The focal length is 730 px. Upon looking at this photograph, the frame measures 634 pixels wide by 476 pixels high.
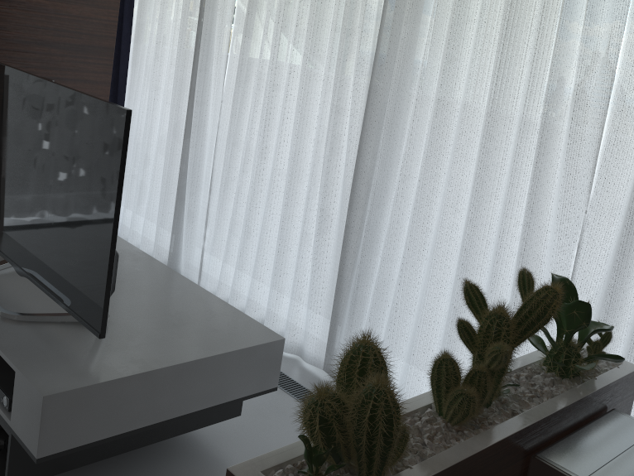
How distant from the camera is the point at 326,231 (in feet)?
11.4

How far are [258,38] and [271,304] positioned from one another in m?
1.38

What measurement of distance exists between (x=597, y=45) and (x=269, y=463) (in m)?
1.93

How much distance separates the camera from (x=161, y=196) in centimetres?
446

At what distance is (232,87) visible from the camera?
395cm

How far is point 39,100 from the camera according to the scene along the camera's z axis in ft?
8.26

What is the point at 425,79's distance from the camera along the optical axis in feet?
9.68

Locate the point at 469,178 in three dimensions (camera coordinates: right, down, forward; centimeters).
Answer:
(61, -24, 289)

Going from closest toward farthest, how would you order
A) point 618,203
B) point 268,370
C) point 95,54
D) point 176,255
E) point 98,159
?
1. point 98,159
2. point 618,203
3. point 268,370
4. point 95,54
5. point 176,255

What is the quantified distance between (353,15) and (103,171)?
5.02ft

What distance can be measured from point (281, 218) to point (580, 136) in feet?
5.32

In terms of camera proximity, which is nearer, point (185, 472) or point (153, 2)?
point (185, 472)

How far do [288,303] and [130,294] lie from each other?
3.51 feet

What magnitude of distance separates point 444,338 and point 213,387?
964mm

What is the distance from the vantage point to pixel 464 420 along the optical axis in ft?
4.25

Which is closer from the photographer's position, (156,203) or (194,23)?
(194,23)

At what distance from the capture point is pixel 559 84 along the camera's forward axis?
250cm

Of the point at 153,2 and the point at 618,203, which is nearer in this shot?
the point at 618,203

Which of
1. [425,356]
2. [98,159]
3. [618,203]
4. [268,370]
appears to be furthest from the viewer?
[425,356]

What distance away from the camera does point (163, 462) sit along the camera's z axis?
277 centimetres

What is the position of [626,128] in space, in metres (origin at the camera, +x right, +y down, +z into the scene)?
(1.03, -0.36, 2.37)

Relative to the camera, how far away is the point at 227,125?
4.02m

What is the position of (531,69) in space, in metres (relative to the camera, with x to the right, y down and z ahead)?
(0.78, -0.61, 2.58)
